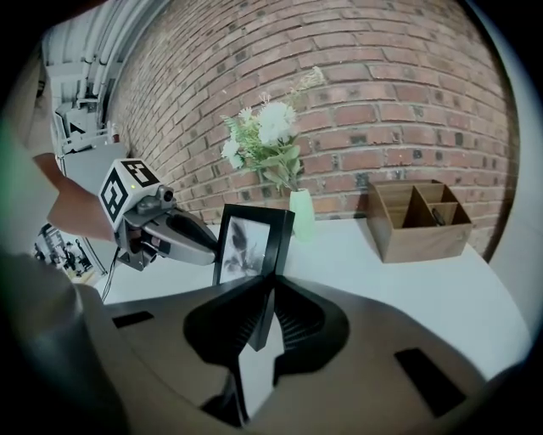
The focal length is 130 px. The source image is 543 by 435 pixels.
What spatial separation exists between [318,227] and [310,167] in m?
0.171

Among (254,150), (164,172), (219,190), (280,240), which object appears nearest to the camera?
(280,240)

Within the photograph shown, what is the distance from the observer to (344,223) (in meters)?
0.343

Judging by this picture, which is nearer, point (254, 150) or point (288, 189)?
point (254, 150)

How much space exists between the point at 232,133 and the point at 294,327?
314 mm

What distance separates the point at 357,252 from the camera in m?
0.229

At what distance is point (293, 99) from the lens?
273mm

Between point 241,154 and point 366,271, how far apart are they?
0.332 metres

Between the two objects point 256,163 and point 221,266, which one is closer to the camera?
point 221,266

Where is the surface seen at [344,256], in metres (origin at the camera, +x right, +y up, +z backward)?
(0.146, -0.082, -0.233)

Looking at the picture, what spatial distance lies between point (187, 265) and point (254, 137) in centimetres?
38.0

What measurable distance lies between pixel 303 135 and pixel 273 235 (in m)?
0.313

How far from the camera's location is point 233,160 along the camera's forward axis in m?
0.261

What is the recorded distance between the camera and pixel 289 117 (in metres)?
0.191

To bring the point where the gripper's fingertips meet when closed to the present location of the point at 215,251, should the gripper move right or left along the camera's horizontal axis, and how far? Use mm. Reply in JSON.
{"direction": "left", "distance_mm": 70}

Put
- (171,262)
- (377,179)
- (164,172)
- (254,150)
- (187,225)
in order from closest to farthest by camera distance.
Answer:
(187,225) → (254,150) → (377,179) → (171,262) → (164,172)

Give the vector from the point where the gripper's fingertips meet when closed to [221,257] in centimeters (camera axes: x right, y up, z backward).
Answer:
(-5.9, -0.2, -4.8)

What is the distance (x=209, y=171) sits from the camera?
1.520ft

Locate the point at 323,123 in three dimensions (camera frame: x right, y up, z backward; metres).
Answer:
(0.132, 0.237, -0.278)

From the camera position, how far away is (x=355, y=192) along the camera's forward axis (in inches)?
12.74

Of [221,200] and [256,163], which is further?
[221,200]

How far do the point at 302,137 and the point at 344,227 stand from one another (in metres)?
0.270

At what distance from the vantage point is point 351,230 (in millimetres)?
302

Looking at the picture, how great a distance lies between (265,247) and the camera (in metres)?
0.122

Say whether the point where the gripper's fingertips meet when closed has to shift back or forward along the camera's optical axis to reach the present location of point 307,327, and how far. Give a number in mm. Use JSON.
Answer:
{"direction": "back", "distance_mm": 42}

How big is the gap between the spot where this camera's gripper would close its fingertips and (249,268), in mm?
31

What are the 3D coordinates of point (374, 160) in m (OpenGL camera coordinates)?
(0.267, 0.145, -0.269)
